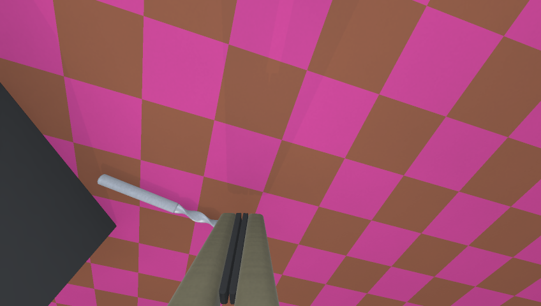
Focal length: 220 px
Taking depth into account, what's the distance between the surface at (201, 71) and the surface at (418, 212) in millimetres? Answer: 98 millimetres.
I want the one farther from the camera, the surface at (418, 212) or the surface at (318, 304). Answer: The surface at (318, 304).
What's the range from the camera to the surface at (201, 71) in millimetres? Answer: 65 millimetres.
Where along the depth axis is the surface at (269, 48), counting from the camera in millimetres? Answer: 62 millimetres.
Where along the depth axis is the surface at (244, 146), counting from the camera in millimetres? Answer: 77 millimetres.
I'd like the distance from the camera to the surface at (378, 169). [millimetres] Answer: 79 millimetres.
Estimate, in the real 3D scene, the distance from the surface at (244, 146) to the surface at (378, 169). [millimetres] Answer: 50 millimetres.
